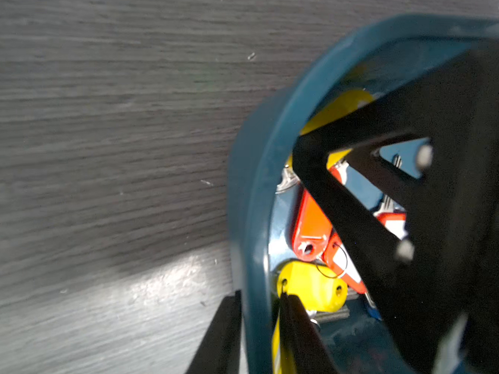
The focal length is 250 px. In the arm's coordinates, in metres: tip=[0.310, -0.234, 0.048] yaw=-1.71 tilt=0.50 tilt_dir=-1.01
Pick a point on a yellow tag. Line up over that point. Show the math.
Yellow tag: at (312, 289)
Going straight down, the gripper lands at: (228, 271)
Error right in the image ≈ 0.038 m
Error up in the image ≈ -0.009 m
Image right, in the arm's axes = (cos(yaw), sin(yaw)) = (cos(-1.71), sin(-1.71)) = (-0.139, -0.990)
Image up, in the arm's axes = (-sin(yaw), cos(yaw)) = (0.990, -0.139)
Move = error right × image right + error up × image up = 0.038 × (-0.139, -0.990) + (-0.009) × (0.990, -0.139) = (-0.014, -0.036) m
Goal = tip + move = (0.310, -0.234) + (-0.014, -0.036) = (0.296, -0.270) m
Length of the move = √((-0.014)² + (-0.036)²) = 0.039 m
Already lined up (within 0.02 m)? 0.039 ≥ 0.02, so no
